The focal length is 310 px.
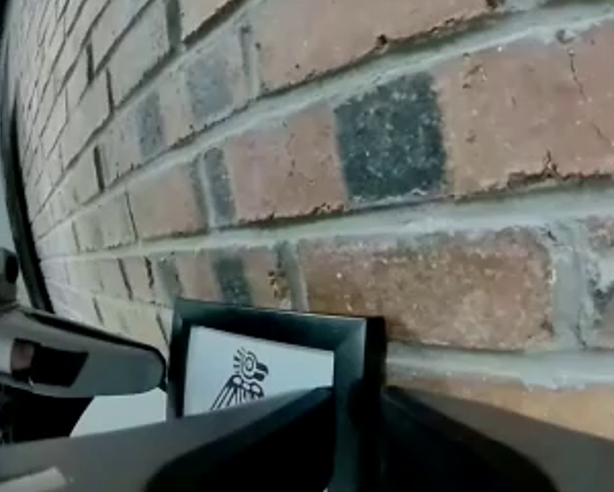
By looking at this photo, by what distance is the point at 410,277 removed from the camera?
4.51 inches

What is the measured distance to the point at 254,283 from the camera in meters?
0.17

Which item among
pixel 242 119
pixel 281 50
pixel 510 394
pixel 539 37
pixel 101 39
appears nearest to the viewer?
pixel 539 37

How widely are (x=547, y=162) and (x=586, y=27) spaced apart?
4.5cm

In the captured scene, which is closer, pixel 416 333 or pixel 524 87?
pixel 524 87

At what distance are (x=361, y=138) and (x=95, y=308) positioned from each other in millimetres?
512

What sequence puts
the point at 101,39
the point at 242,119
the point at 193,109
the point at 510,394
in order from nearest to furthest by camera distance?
the point at 510,394 → the point at 242,119 → the point at 193,109 → the point at 101,39

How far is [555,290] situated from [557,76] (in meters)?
0.07

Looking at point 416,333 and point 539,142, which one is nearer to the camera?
point 539,142

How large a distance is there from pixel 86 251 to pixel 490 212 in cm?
48.7

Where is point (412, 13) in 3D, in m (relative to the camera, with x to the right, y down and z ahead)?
(0.034, -0.082, 0.088)

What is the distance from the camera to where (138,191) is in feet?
0.81

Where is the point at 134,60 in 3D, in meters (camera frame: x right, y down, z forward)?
(-0.140, -0.142, 0.212)

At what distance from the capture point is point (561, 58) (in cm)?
6.4

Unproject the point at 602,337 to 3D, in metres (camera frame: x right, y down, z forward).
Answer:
(0.097, 0.032, 0.073)

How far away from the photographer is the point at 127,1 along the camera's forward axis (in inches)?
8.15

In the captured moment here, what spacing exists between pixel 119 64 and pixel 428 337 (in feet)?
1.01

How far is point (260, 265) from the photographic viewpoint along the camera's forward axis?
167mm

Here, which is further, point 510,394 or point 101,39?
point 101,39

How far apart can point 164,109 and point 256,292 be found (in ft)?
0.45

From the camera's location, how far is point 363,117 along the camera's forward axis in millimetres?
110

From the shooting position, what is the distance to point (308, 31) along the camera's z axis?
116mm

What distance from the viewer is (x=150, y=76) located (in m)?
0.20
